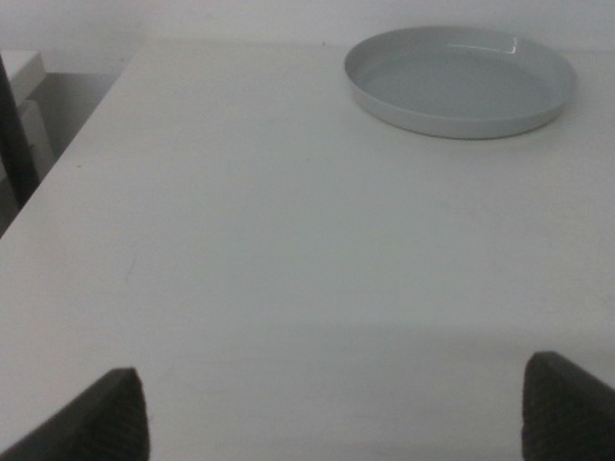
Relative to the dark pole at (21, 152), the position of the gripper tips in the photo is lower.
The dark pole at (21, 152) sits 354 millimetres from the gripper's fingertips.
